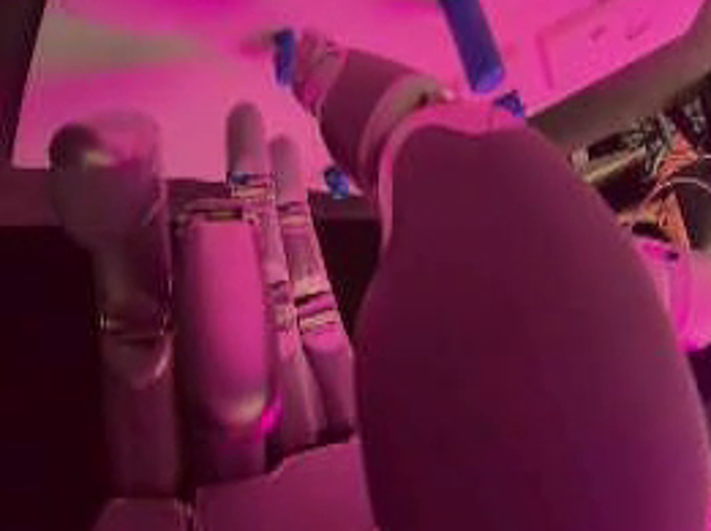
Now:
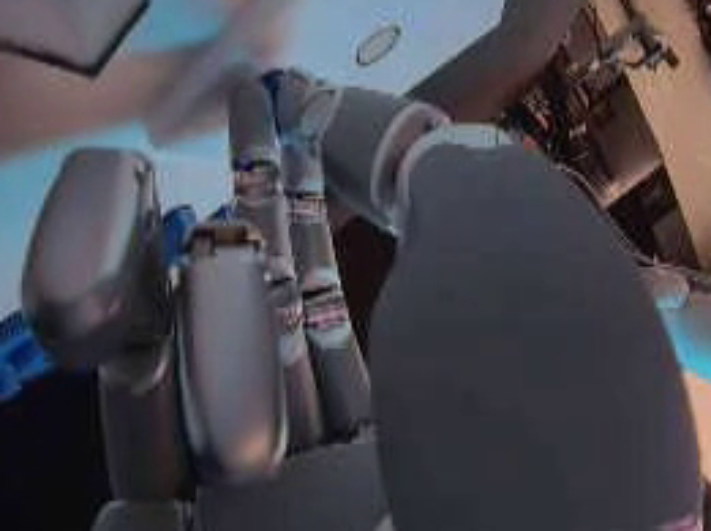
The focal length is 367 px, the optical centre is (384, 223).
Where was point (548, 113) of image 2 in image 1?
[704, 128]
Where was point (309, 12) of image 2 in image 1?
[627, 3]
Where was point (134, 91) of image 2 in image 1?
[563, 13]
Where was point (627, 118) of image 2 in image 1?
out of view
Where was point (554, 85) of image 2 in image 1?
out of view
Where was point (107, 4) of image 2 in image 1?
out of view
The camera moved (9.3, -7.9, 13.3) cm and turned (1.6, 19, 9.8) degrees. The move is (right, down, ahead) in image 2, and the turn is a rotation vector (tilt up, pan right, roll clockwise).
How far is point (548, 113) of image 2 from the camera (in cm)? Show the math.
In image 1: (704, 128)
Lens distortion: too large to triangulate
Estimated depth ≈ 59.9 cm
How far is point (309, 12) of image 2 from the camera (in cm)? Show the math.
In image 1: (627, 3)
Lens distortion: too large to triangulate
Estimated depth ≈ 11.0 cm
